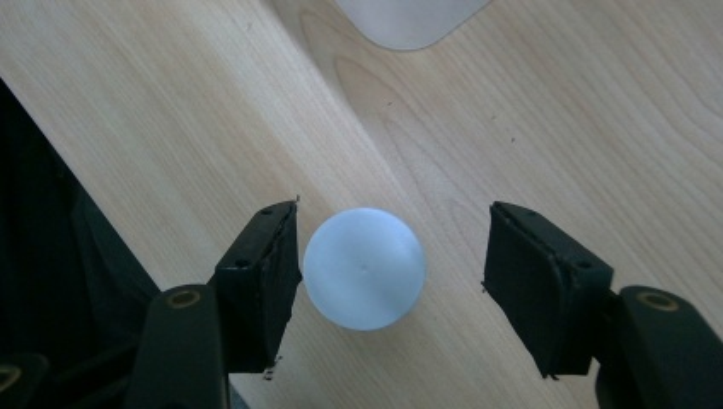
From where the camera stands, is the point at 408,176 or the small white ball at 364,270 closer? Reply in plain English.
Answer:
The small white ball at 364,270, by the look of it.
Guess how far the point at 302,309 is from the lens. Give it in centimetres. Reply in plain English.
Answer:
17.0 centimetres, roughly.
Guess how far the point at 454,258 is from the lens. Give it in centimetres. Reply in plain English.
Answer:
17.3 centimetres or so.
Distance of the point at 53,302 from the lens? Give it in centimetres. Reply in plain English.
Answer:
Roughly 23.0 centimetres from the viewpoint.
